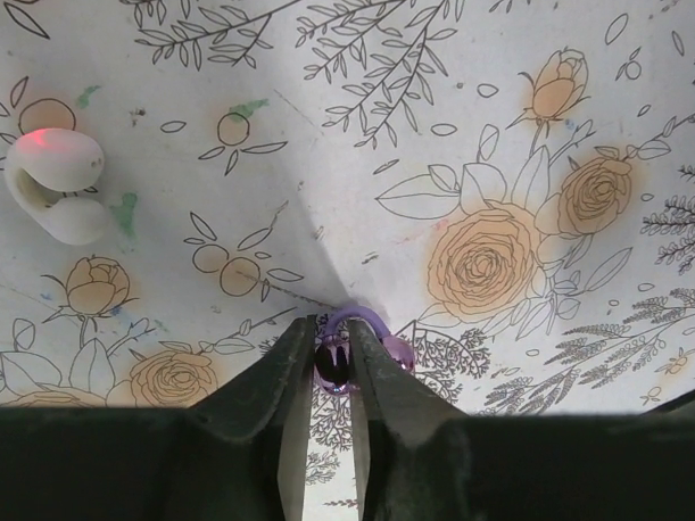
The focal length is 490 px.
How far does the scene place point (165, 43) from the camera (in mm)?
112

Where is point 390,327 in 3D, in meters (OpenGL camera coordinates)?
(0.014, -0.022, -0.162)

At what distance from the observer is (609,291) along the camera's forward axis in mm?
177

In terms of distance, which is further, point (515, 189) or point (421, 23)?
point (515, 189)

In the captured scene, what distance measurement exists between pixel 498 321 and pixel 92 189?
13.3 cm

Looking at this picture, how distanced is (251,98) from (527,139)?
80 millimetres

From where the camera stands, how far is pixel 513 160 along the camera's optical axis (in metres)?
0.146

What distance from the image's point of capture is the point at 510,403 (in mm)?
191

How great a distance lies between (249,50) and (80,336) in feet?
0.302

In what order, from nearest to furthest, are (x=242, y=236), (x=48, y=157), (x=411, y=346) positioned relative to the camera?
(x=48, y=157) < (x=242, y=236) < (x=411, y=346)

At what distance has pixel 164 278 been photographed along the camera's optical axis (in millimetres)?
136

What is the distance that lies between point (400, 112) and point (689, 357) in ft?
0.550

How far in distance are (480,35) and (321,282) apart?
8.0cm

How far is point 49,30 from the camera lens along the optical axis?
0.347ft

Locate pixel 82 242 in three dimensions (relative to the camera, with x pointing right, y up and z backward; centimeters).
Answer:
(-6.7, 0.4, -12.1)

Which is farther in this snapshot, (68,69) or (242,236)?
(242,236)

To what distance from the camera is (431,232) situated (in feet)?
0.492

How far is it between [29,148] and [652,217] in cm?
18.5

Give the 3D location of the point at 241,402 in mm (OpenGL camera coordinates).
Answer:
(-18, -24, -83)

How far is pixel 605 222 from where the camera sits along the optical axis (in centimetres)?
16.4

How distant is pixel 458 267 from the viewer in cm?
15.8

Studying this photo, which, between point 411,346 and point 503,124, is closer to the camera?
point 503,124

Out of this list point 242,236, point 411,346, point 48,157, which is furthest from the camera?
point 411,346
